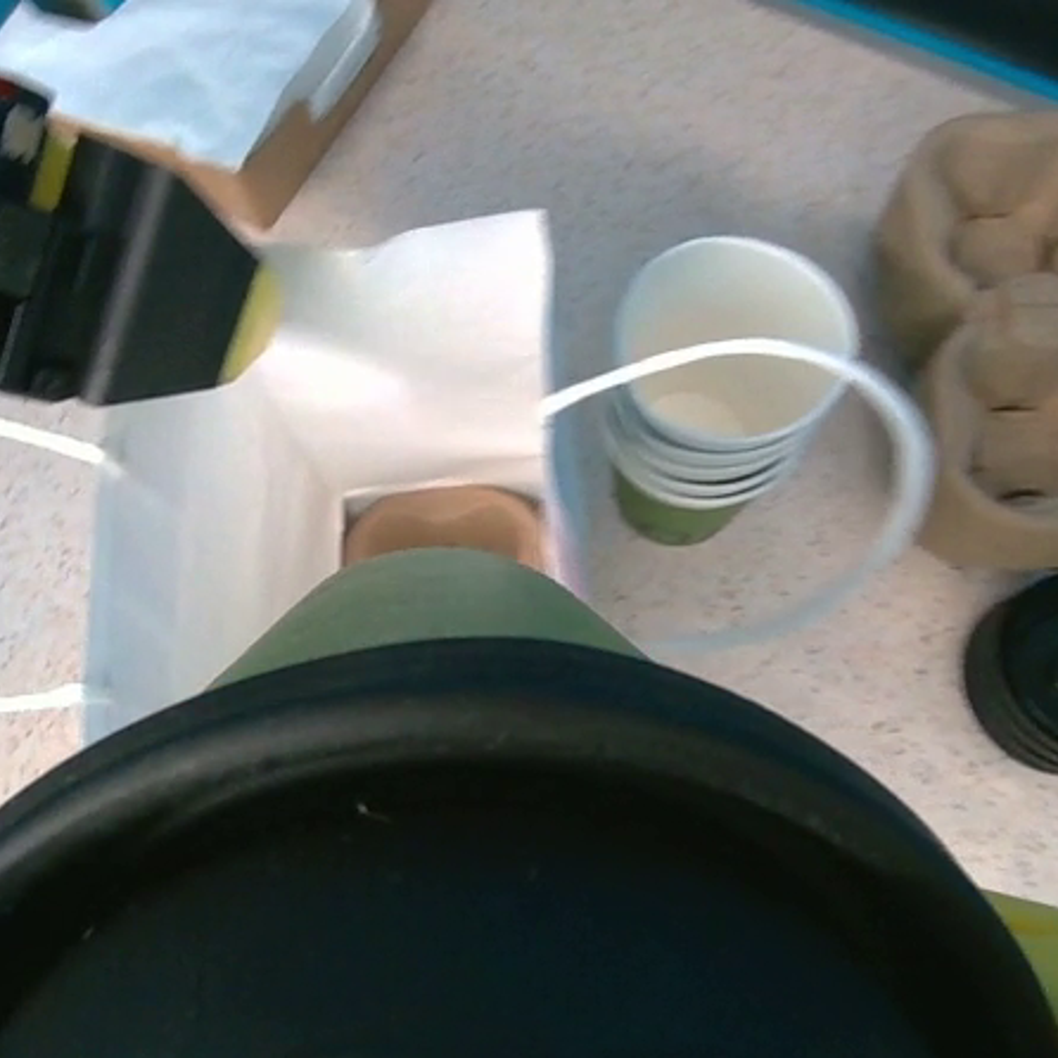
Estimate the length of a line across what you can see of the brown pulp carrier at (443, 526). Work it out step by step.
True span ≈ 10.1 cm
Edges: (350, 523), (547, 530)
Span in the image = sqrt((547 - 350)^2 + (530 - 523)^2) = 197 px
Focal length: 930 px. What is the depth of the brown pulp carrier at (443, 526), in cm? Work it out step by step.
Distance = focal length * true span / span in the image = 930 * 10.1 / 197 = 47.7 cm
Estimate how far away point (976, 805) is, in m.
0.454
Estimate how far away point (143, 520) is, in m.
0.274
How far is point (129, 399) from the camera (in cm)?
23.7
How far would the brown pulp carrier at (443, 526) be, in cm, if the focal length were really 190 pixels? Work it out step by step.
Distance = focal length * true span / span in the image = 190 * 10.1 / 197 = 9.7 cm
